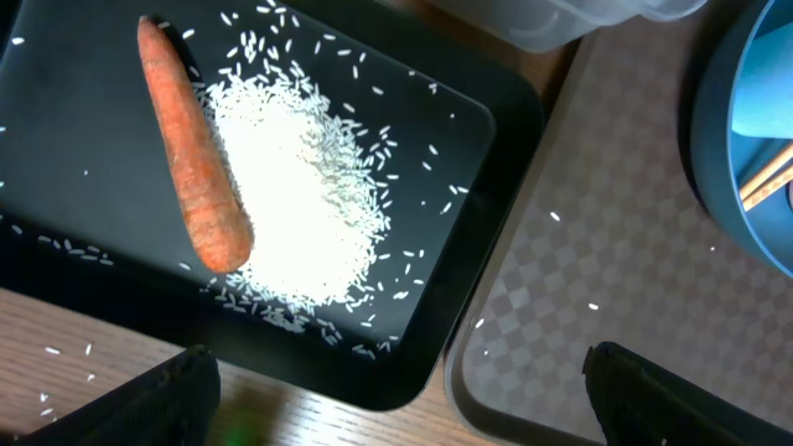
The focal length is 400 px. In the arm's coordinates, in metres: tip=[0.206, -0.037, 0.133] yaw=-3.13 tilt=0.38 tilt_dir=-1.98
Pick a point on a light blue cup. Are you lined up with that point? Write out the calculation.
Light blue cup: pixel (725, 154)
Going straight down, the gripper lands at: (358, 253)
Error right in the picture ≈ 0.188 m
Error up in the picture ≈ 0.059 m
Picture right, in the arm's axes = (cos(yaw), sin(yaw)) = (cos(-3.13), sin(-3.13)) = (-1.000, -0.012)
Picture up, in the arm's axes = (-sin(yaw), cos(yaw)) = (0.012, -1.000)
Move = error right × picture right + error up × picture up = 0.188 × (-1.000, -0.012) + 0.059 × (0.012, -1.000) = (-0.187, -0.061) m
New position = tip + move = (0.206, -0.037) + (-0.187, -0.061) = (0.019, -0.098) m
Distance to move = √((-0.187)² + (-0.061)²) = 0.197 m
Lined up (within 0.02 m)? 0.197 ≥ 0.02, so no
